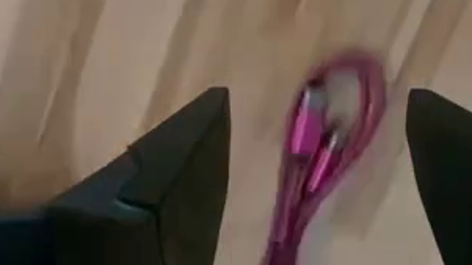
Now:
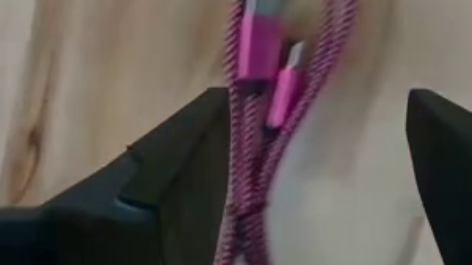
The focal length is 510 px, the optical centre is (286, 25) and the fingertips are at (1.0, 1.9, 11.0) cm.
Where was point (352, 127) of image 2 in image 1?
[373, 198]
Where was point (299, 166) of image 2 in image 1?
[327, 222]
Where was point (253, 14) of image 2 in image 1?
[307, 106]
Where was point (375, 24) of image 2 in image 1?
[398, 127]
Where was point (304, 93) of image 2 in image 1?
[336, 168]
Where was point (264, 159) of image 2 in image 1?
[299, 213]
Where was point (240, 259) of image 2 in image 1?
out of view
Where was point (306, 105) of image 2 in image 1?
[337, 177]
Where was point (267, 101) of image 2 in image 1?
[308, 171]
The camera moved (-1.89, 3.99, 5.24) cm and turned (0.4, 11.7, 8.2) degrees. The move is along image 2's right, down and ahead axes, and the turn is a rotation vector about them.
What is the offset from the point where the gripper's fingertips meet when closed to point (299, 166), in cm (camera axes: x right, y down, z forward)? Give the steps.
Same point in image 1: (327, 222)
Lens distortion: small
Corrected for the turn = (327, 222) rotated by (-0.4, -11.7, -8.2) degrees = (251, 225)
Parallax in y = 225 - 166 = 59 px
Pixels from centre = 225 - 25 = 200 px
Depth = (focal length * move down - pixels from centre * move ahead) / parallax = (510 * 3.99 - 200 * 5.24) / 59 = (2034.9 - 1048) / 59 = 986.9 / 59 = 16.7 cm
Right of the camera = (x - centre x) * depth / focal length = (299 - 286) * 16.7 / 510 = 0.4 cm
Down from the camera = (y - centre y) * depth / focal length = (166 - 25) * 16.7 / 510 = 4.6 cm
From the fingertips = (right, down, depth) - fingertips = (0.4, 4.6, 16.7) - (1.0, 1.9, 11.0) = (-0.6, 2.7, 5.7) cm
Between the fingers? no
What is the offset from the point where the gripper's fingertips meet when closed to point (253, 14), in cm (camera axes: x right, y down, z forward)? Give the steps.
Same point in image 1: (307, 106)
Lens distortion: small
Corrected for the turn = (307, 106) rotated by (-0.4, -11.7, -8.2) degrees = (214, 114)
Parallax in y = 114 - 14 = 100 px
Pixels from centre = 114 - 25 = 89 px
Depth = (focal length * move down - pixels from centre * move ahead) / parallax = (510 * 3.99 - 89 * 5.24) / 100 = (2034.9 - 466.36) / 100 = 1568.54 / 100 = 15.7 cm
Right of the camera = (x - centre x) * depth / focal length = (253 - 286) * 15.7 / 510 = -1.0 cm
Down from the camera = (y - centre y) * depth / focal length = (14 - 25) * 15.7 / 510 = -0.3 cm
From the fingertips = (right, down, depth) - fingertips = (-1.0, -0.3, 15.7) - (1.0, 1.9, 11.0) = (-2.0, -2.2, 4.7) cm
Between the fingers? no
